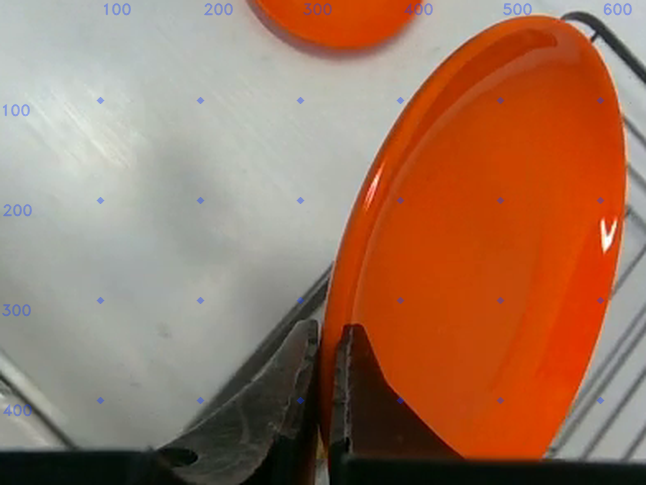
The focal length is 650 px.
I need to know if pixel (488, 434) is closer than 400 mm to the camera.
Yes.
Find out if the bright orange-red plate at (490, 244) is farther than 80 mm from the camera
Yes.
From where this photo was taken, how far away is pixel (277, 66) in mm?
487 mm.
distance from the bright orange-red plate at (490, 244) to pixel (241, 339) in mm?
288 mm.
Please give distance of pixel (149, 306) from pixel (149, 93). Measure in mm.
149 mm.
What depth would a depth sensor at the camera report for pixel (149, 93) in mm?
463 mm.
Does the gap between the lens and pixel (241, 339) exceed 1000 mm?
No.
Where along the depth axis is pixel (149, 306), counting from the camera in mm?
448 mm.
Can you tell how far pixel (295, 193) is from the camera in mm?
479 mm.
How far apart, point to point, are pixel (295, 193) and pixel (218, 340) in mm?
119 mm.
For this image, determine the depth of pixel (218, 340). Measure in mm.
455 mm.
